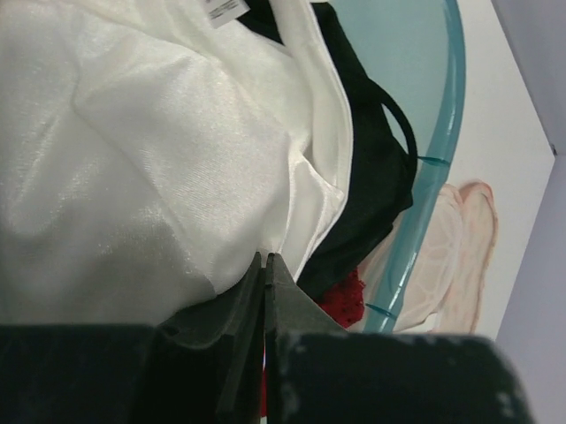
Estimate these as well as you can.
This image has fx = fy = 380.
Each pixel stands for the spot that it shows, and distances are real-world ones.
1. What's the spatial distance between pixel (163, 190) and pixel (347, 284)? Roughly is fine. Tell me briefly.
The estimated distance from pixel (347, 284) to pixel (163, 190) is 4 in.
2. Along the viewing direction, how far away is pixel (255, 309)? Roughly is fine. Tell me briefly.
Pixel (255, 309) is at a depth of 4 in.
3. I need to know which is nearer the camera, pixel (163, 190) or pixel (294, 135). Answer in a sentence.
Weighing pixel (163, 190) against pixel (294, 135) for camera distance, the nearer is pixel (163, 190).
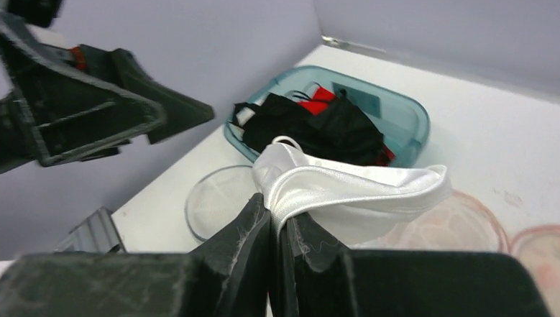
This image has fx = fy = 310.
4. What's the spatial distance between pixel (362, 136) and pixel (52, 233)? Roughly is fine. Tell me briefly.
The estimated distance from pixel (52, 233) to pixel (362, 136) is 28 in.
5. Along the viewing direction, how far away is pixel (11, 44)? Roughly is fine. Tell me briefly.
Pixel (11, 44) is at a depth of 8 in.
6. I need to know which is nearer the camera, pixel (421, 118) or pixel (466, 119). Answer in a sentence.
Weighing pixel (421, 118) against pixel (466, 119) for camera distance, the nearer is pixel (421, 118).
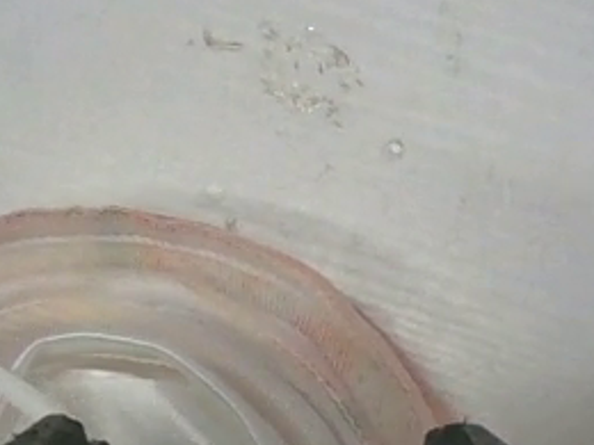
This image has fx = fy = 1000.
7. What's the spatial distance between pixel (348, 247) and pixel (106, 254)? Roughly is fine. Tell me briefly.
The estimated distance from pixel (106, 254) to pixel (348, 247) is 2 in.
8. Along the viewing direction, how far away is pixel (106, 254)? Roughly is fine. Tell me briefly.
Pixel (106, 254) is at a depth of 8 in.
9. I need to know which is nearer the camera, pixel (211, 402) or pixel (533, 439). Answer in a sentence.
Weighing pixel (211, 402) against pixel (533, 439) for camera distance, the nearer is pixel (211, 402).
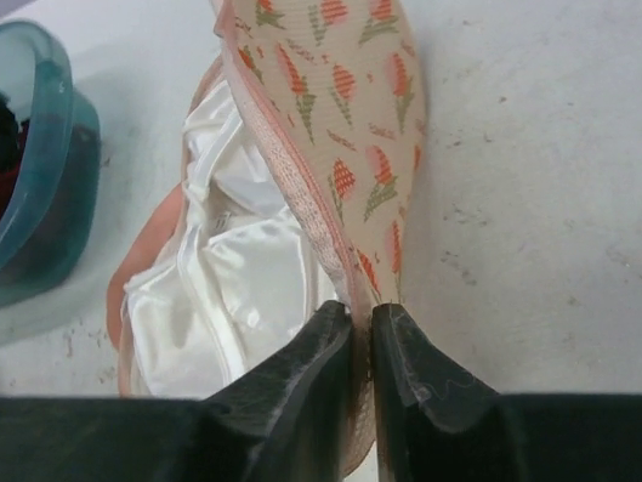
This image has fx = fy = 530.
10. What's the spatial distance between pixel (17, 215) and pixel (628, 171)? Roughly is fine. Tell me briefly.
The estimated distance from pixel (628, 171) to pixel (17, 215) is 15 in.
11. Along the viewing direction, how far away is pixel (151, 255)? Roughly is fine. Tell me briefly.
Pixel (151, 255) is at a depth of 16 in.
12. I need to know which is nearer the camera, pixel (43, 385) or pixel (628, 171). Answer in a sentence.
Weighing pixel (43, 385) against pixel (628, 171) for camera distance, the nearer is pixel (628, 171).
